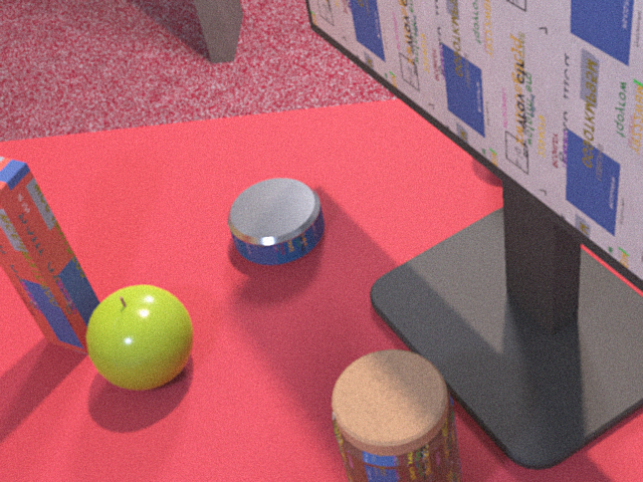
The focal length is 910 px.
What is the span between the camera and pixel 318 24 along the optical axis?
2.551ft

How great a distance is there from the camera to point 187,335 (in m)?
0.716

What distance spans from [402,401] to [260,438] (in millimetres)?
166

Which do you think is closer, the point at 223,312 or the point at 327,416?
the point at 327,416

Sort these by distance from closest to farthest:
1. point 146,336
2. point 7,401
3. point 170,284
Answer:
point 146,336 → point 7,401 → point 170,284

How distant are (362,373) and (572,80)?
22.2cm

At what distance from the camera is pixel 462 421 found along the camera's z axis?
67.1 cm

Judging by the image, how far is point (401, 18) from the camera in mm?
639

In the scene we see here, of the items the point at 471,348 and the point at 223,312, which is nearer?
the point at 471,348

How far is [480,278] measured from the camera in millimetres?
750

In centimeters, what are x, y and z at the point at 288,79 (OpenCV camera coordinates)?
(-9.0, -44.6, 252.9)

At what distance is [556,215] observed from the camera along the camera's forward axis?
58.5 centimetres

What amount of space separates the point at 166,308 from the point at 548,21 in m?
0.366

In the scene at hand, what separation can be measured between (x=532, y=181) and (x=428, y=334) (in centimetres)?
17.9

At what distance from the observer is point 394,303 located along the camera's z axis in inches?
29.41

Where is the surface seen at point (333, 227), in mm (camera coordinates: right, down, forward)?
(11, -12, 835)

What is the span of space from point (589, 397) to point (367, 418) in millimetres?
190

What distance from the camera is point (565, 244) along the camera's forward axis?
63.4 centimetres

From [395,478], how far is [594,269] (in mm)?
273

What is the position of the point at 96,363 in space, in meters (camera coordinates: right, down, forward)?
(-0.173, 0.094, 0.705)

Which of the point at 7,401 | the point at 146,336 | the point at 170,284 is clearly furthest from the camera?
the point at 170,284

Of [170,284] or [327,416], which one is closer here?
[327,416]

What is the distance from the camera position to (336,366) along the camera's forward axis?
726mm
